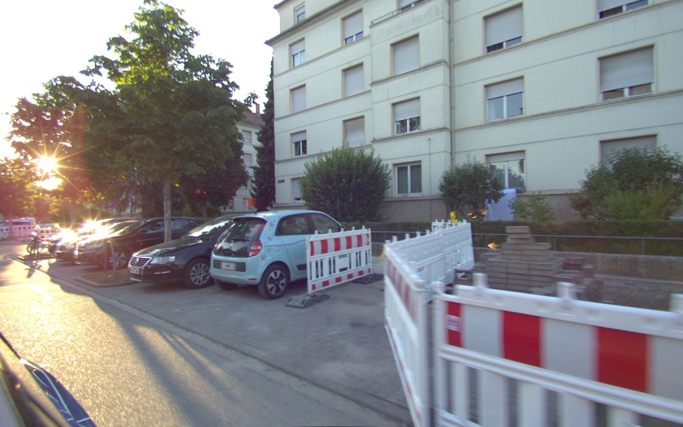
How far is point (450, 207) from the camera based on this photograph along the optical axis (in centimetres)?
1514

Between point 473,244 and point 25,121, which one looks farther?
point 25,121

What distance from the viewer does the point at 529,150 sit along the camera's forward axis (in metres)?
14.6

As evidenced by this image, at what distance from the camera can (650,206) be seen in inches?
302

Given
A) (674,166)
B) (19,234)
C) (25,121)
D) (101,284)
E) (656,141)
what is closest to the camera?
(101,284)

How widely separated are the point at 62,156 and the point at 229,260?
12825 millimetres

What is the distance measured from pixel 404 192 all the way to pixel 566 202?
23.6 ft

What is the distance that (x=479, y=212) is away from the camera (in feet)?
45.7

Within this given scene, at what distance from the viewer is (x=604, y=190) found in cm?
1022

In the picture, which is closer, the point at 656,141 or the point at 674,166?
the point at 674,166

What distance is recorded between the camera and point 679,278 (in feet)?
21.8

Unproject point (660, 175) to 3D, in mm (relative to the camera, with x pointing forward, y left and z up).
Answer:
(8160, -7456, 809)

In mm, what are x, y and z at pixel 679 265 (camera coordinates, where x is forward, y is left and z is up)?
(6629, -6413, -966)

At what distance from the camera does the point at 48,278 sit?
389 inches

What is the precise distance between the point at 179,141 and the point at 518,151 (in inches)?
514

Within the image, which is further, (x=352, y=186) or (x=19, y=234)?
(x=19, y=234)

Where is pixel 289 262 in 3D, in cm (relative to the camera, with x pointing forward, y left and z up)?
(645, 86, -88)

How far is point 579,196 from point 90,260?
16.7m

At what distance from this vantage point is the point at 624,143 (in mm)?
12735

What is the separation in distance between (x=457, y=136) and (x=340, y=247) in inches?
472

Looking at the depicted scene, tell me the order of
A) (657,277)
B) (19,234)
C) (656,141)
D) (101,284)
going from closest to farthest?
(657,277)
(101,284)
(656,141)
(19,234)

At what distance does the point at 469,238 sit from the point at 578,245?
2560 millimetres

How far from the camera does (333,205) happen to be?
15.9m
